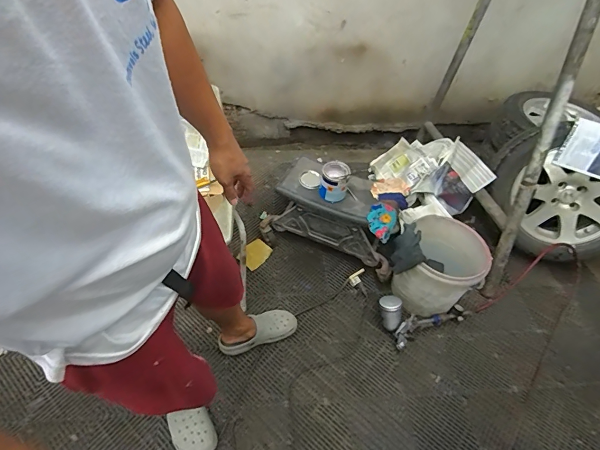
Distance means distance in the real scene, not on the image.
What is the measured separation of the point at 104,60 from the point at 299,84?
190.6 cm

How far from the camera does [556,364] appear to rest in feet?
4.571

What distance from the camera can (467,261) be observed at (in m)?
1.339

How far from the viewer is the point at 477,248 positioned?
4.374ft

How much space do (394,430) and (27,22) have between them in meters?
1.353

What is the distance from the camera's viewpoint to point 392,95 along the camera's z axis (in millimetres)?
2090

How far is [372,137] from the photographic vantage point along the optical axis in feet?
7.539

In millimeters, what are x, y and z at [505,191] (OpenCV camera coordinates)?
(869, -144, 1589)

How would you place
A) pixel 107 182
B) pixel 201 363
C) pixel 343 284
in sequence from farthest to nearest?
pixel 343 284
pixel 201 363
pixel 107 182

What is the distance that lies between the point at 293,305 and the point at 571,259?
3.638ft

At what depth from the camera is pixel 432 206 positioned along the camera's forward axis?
1.743 m

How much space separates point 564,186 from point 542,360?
0.673m

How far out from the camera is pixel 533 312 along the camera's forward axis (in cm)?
152.9

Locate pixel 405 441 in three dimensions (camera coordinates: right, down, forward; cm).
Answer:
(33.0, 67.8, 119.6)

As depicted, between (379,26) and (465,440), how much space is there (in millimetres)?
1742

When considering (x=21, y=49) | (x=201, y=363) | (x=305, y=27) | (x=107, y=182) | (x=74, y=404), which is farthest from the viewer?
(x=305, y=27)

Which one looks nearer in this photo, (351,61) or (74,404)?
(74,404)

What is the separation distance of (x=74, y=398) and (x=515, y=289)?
66.31 inches

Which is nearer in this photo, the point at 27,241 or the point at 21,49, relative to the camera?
the point at 21,49

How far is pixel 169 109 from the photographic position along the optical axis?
0.362 meters

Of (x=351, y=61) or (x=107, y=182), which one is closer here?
(x=107, y=182)

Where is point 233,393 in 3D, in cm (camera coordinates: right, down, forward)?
(-22.0, 55.3, 123.3)

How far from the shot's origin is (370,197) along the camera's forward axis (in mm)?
1417
